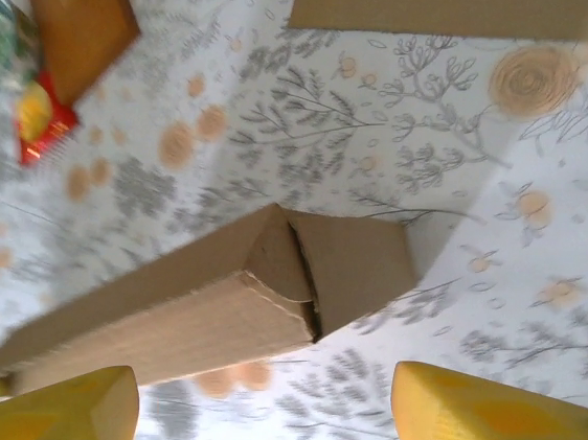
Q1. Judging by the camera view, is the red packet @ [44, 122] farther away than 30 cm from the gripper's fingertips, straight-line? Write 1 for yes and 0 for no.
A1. 1

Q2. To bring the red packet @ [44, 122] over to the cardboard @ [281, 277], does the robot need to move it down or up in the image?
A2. Down

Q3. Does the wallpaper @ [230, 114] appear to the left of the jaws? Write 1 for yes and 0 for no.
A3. 1

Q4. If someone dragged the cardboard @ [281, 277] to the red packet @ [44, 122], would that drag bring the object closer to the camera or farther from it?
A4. Farther

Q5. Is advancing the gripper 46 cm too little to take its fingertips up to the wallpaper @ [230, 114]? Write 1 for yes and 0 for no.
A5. 0

